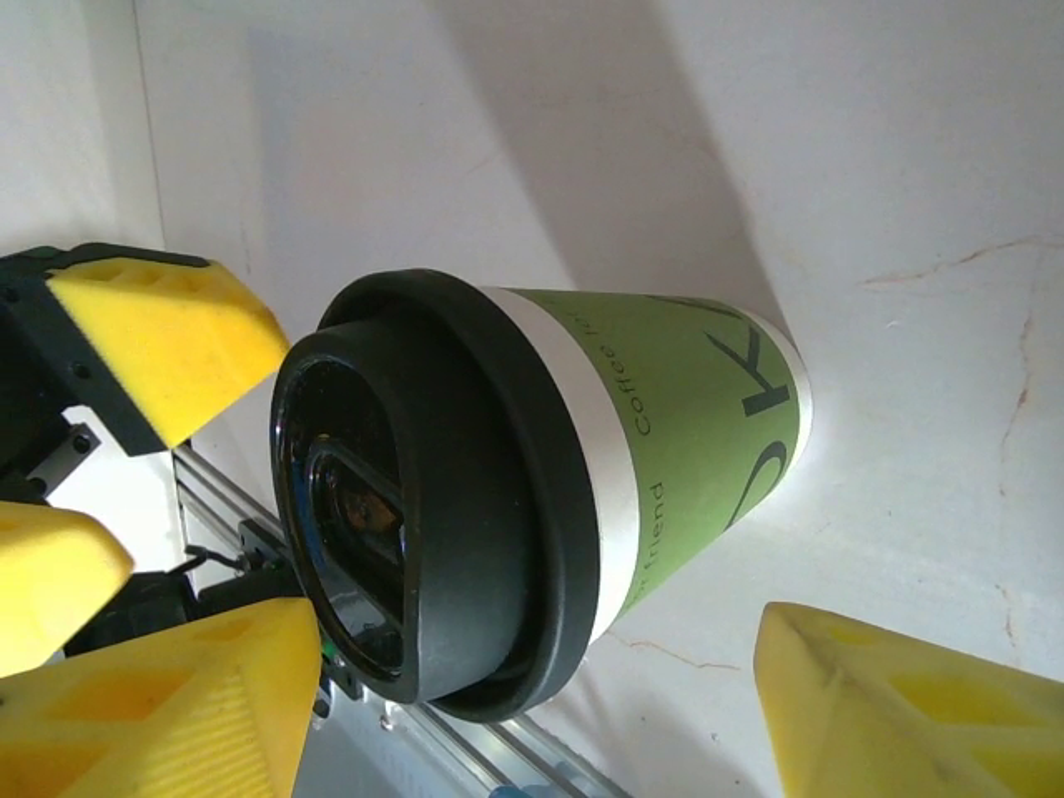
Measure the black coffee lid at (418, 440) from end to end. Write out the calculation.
Physical size: about 8.4 cm
Edge pixels: (370, 276), (499, 718)
Size in pixels = sqrt((499 - 370)^2 + (718 - 276)^2) = 460 px
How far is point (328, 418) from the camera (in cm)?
12.4
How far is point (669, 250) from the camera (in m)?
0.210
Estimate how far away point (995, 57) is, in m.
0.141
